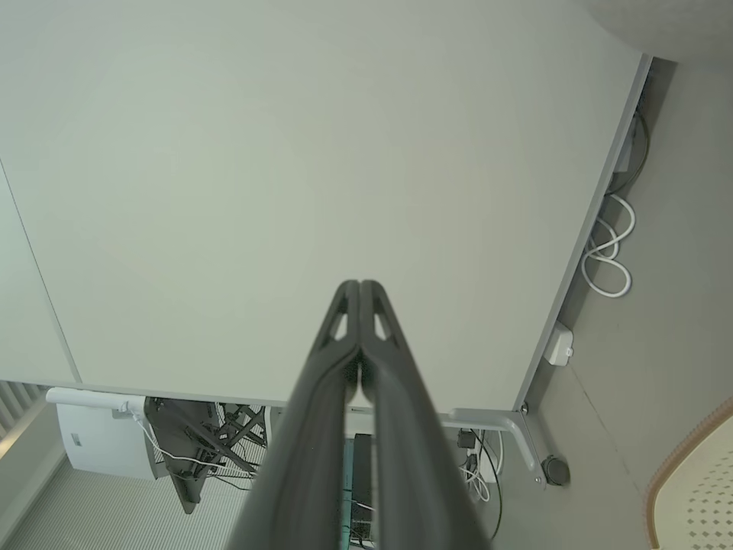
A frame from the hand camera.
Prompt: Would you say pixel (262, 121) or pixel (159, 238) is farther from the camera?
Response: pixel (159, 238)

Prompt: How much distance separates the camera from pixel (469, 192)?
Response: 696 mm

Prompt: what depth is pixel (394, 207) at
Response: 711 mm

